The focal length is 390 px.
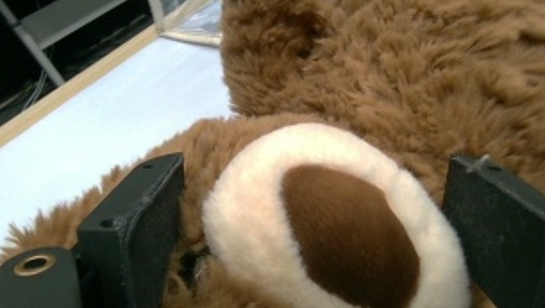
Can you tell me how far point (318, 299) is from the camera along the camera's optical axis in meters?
0.077

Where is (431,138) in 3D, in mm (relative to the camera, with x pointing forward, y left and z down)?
(112, -47, -4)

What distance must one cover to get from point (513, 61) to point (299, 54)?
78mm

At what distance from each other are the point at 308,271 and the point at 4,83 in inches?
89.40

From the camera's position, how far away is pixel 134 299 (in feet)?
0.222

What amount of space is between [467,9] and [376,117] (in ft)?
0.147

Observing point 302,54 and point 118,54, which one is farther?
point 118,54

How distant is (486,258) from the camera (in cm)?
8.0

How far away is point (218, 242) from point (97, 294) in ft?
0.082

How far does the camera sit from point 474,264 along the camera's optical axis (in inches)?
3.30

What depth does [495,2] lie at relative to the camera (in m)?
0.118

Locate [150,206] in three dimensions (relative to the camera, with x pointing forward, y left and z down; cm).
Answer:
(7.6, 2.4, 1.0)

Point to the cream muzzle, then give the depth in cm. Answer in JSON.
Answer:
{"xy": [338, 240], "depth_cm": 8.0}

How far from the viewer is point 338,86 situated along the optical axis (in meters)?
0.140

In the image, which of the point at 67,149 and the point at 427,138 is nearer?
the point at 427,138

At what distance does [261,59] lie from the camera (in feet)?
0.533

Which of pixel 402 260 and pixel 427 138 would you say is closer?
pixel 402 260

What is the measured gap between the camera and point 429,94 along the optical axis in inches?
4.57
